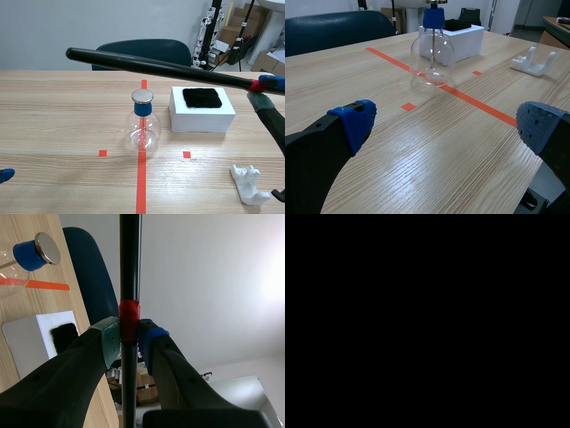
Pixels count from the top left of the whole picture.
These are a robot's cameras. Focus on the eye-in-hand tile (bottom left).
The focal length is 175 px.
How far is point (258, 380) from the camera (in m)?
2.391
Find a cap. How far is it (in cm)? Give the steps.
Position in the image: (42, 249)
Edges: (18, 263), (55, 244)
Size in the image = √((55 - 18)² + (263 - 244)²) = 42 px
Actual size ≈ 6.0 cm
Distance = focal length · actual size / size in the image = 175 · 6.0 / 42 = 25.0 cm
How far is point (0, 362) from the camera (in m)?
0.298
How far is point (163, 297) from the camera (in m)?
1.630
